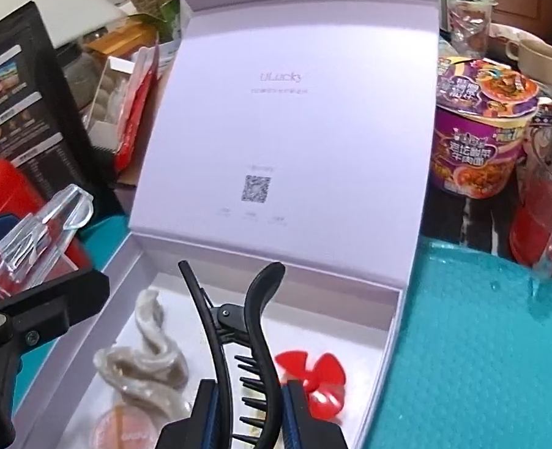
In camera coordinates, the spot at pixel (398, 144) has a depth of 0.231 m.
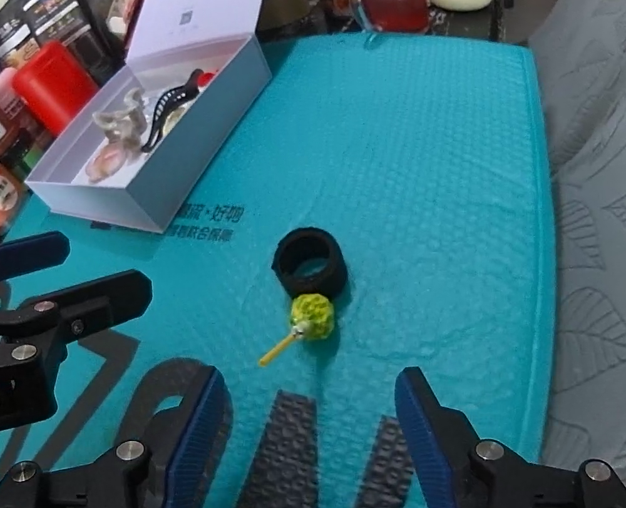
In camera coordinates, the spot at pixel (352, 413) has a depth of 0.191 m.
